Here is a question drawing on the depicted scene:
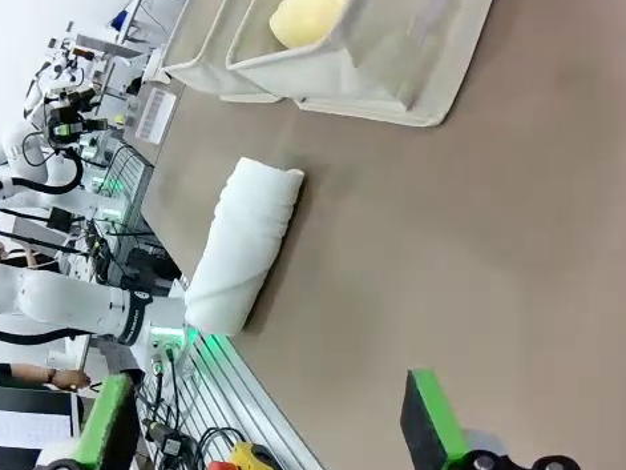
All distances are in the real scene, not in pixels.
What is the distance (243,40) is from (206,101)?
1.378 feet

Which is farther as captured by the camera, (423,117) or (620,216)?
(423,117)

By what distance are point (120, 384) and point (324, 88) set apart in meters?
0.378

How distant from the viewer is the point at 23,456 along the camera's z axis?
39.48 inches

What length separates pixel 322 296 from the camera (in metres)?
0.482

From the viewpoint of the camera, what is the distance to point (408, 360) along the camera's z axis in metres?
0.371

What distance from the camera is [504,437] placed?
0.284 metres

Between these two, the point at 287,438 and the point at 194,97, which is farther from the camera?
the point at 194,97

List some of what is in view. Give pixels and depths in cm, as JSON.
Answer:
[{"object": "baskets", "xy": [419, 44], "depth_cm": 37.9}, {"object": "table", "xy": [517, 236], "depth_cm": 32.2}]

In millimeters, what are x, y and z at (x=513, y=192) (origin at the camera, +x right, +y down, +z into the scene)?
(147, -32, 333)

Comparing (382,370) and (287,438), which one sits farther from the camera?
(287,438)

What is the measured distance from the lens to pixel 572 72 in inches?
12.21

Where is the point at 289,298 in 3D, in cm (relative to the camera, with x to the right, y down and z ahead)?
(-2.6, 7.1, 53.1)

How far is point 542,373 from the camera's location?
27.6cm

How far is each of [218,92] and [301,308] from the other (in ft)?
1.418

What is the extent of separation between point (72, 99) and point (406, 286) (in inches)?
38.30

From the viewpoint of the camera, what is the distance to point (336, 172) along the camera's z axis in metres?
0.522

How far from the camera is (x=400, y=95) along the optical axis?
38.9cm
